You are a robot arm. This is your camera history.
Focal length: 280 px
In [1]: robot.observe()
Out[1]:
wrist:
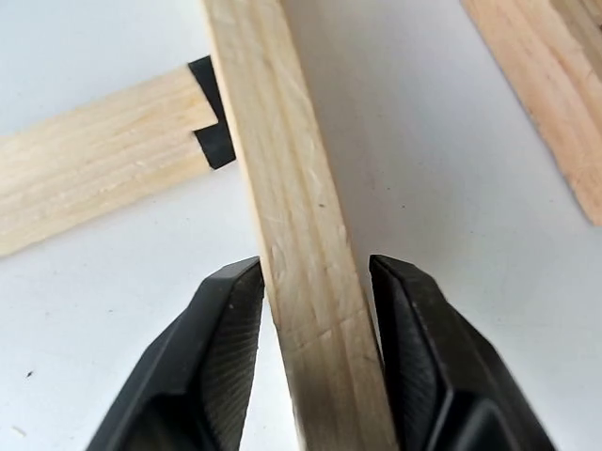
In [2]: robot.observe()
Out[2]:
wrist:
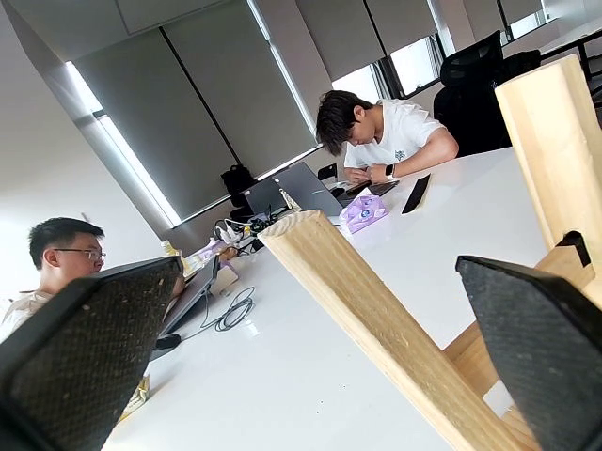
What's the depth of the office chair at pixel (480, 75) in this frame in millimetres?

1288

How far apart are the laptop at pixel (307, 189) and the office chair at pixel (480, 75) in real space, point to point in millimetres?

1007

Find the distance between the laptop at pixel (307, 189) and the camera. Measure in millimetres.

988

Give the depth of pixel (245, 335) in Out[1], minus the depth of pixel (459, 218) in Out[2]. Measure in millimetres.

-487

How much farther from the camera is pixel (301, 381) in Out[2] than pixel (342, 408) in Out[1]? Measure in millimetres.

301

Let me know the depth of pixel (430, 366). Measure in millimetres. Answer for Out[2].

117

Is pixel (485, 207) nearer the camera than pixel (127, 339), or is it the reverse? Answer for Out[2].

pixel (127, 339)

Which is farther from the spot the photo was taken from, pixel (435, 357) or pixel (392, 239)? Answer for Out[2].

pixel (392, 239)

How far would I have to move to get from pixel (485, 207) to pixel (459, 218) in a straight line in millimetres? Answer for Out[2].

50

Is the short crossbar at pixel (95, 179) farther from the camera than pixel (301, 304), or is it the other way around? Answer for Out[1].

short crossbar at pixel (95, 179)

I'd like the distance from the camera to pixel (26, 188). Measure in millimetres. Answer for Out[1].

98

